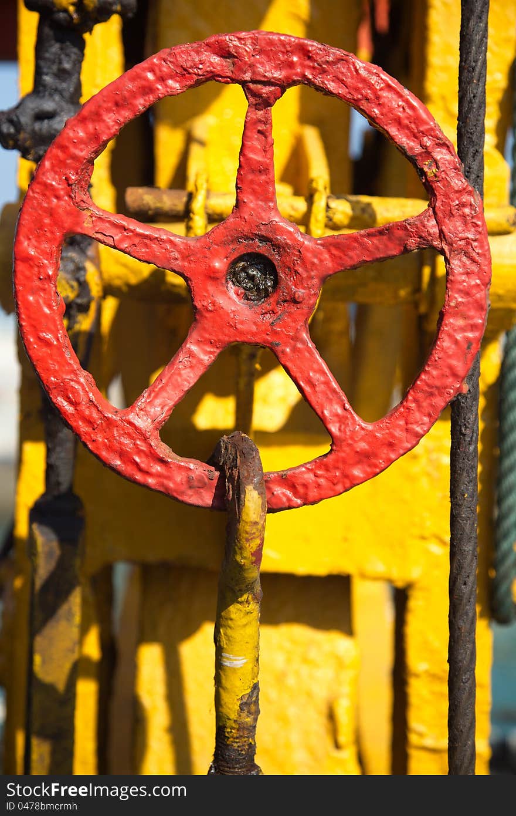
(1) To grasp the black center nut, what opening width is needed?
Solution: 2.6 cm
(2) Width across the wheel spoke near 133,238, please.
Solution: 1.8 cm
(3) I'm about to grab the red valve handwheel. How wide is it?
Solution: 24.5 cm
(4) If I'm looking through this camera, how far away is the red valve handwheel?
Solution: 63.2 cm
